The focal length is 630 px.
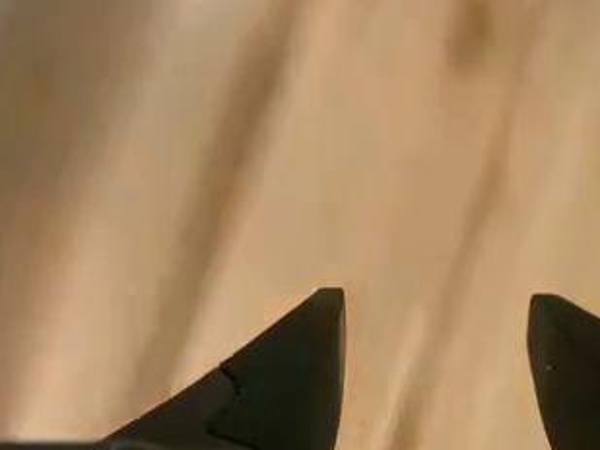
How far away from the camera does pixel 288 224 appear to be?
0.750 feet

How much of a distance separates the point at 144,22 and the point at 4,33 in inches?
1.54

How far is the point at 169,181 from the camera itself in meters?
0.214

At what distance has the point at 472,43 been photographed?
0.244 meters

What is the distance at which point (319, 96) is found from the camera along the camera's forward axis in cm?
22.7

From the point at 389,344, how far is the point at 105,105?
5.26 inches

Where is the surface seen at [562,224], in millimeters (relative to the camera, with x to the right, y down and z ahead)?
(117, 0, 268)

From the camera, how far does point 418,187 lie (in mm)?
244

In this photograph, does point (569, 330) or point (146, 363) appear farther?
point (146, 363)

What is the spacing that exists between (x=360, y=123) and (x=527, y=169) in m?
0.080

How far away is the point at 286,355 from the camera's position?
0.080 meters

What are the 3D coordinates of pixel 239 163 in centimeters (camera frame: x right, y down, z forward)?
(-2.0, -2.1, 22.1)

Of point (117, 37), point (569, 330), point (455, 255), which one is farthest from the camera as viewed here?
point (455, 255)

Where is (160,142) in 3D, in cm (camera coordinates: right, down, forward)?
(-4.4, -2.7, 21.2)

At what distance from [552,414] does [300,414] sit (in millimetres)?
44

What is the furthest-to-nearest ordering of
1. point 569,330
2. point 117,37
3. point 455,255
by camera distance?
point 455,255 → point 117,37 → point 569,330

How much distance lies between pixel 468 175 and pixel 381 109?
1.86 inches

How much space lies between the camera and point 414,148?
24.1 cm

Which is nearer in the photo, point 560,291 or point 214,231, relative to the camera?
point 214,231

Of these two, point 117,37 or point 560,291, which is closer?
point 117,37

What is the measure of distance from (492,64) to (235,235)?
12.4 cm

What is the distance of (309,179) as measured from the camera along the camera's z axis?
0.229 meters

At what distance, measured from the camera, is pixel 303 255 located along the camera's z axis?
9.13 inches
